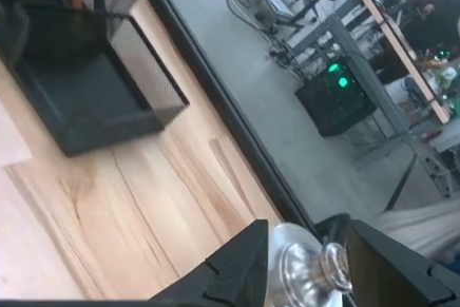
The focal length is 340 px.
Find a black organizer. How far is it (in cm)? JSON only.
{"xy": [82, 61], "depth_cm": 31.8}
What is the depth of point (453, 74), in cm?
283.7
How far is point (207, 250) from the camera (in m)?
0.322
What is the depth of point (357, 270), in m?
0.094
